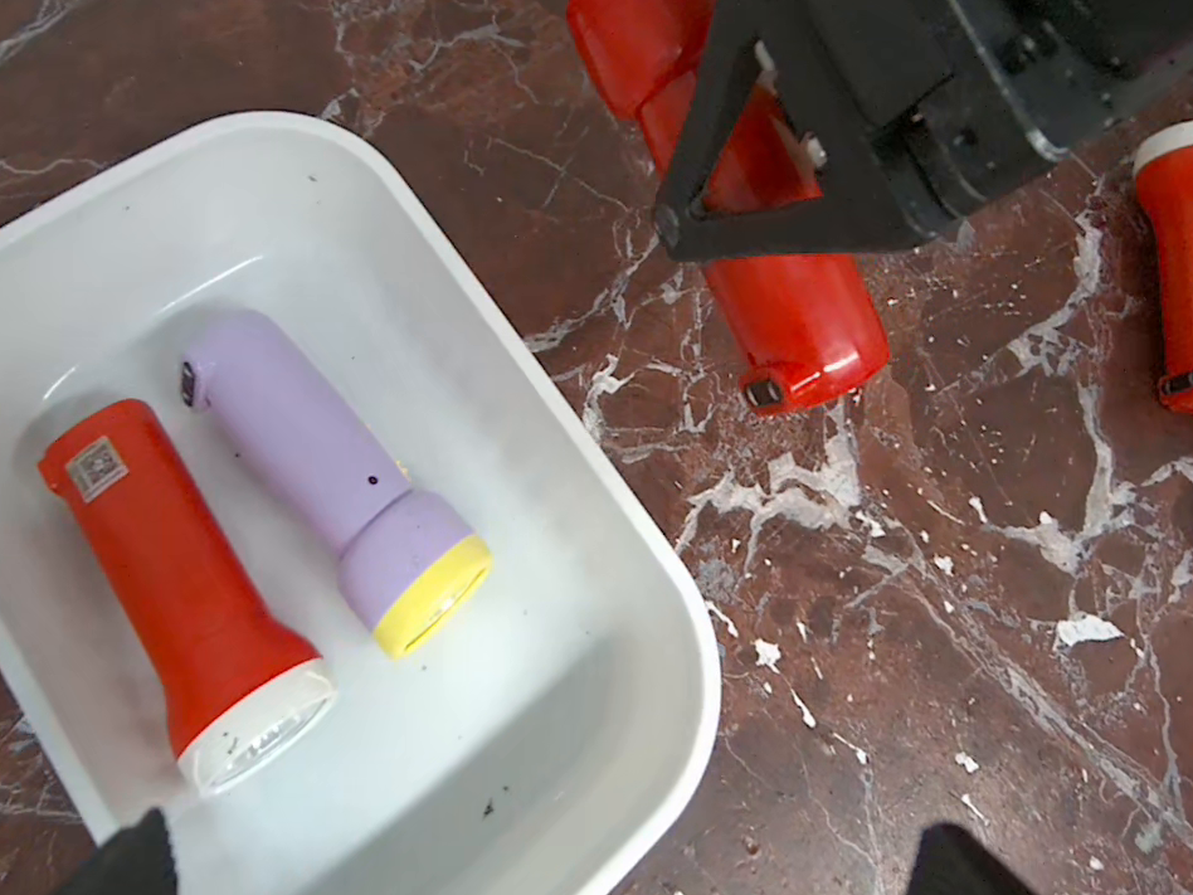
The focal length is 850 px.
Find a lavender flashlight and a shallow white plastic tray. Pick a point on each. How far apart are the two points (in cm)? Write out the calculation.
Lavender flashlight: at (414, 563), depth: about 26.2 cm
Shallow white plastic tray: at (389, 872), depth: about 27.3 cm
Difference across the image: about 9.6 cm
Depth difference = 27.3 - 26.2 = 1.1 cm
Total distance = sqrt(difference across the image^2 + depth difference^2) = sqrt(9.6^2 + 1.1^2) = 9.7 cm
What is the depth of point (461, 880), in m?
0.273
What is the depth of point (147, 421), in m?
0.282
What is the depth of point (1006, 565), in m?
0.338
